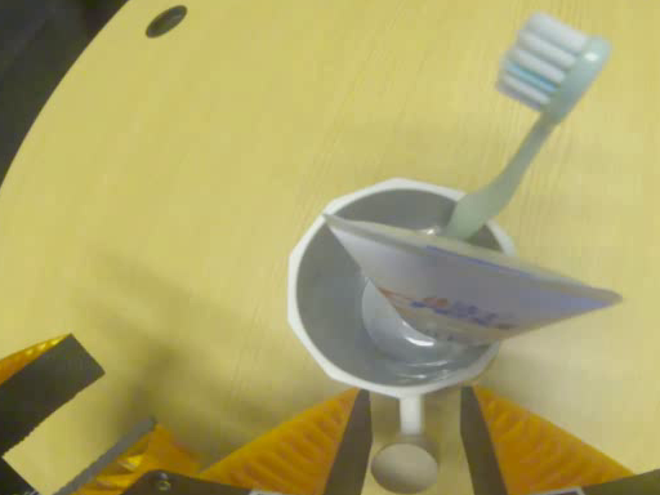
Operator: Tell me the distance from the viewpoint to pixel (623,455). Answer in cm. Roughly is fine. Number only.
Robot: 17
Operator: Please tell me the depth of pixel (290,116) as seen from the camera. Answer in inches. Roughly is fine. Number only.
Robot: 11
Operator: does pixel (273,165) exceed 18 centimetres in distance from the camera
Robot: yes
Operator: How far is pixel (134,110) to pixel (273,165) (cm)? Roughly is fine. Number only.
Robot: 17
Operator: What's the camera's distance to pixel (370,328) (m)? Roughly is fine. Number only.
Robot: 0.22
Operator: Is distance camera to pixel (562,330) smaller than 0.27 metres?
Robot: yes
